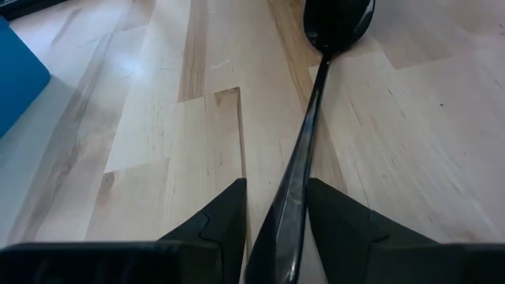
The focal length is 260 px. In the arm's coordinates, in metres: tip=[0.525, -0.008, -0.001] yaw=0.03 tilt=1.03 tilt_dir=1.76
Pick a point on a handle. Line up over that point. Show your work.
Handle: at (276, 255)
Spot straight below the gripper: (278, 189)
Gap right in the picture ≈ -0.003 m
Gap up in the picture ≈ -0.027 m
Picture right, in the arm's axes = (cos(yaw), sin(yaw)) = (cos(0.03), sin(0.03)) = (1.000, 0.030)
Picture up, in the arm's axes = (-sin(yaw), cos(yaw)) = (-0.030, 1.000)
Move = gap right × picture right + gap up × picture up = -0.003 × (1.000, 0.030) + (-0.027) × (-0.030, 1.000) = (-0.002, -0.027) m
Goal = tip + move = (0.525, -0.008) + (-0.002, -0.027) = (0.523, -0.035) m
Length of the move = √((-0.002)² + (-0.027)²) = 0.027 m
Already lined up (within 0.02 m)? 0.027 ≥ 0.02, so no
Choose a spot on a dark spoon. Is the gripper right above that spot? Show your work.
Dark spoon: at (337, 19)
Spot straight below the gripper: (278, 189)
Gap right in the picture ≈ 0.044 m
Gap up in the picture ≈ 0.099 m
Picture right, in the arm's axes = (cos(yaw), sin(yaw)) = (cos(0.03), sin(0.03)) = (1.000, 0.030)
Picture up, in the arm's axes = (-sin(yaw), cos(yaw)) = (-0.030, 1.000)
Move = gap right × picture right + gap up × picture up = 0.044 × (1.000, 0.030) + 0.099 × (-0.030, 1.000) = (0.041, 0.100) m
Goal = tip + move = (0.525, -0.008) + (0.041, 0.100) = (0.566, 0.092) m
Length of the move = √(0.041² + 0.100²) = 0.108 m
Lined up (within 0.02 m)? 0.108 ≥ 0.02, so no
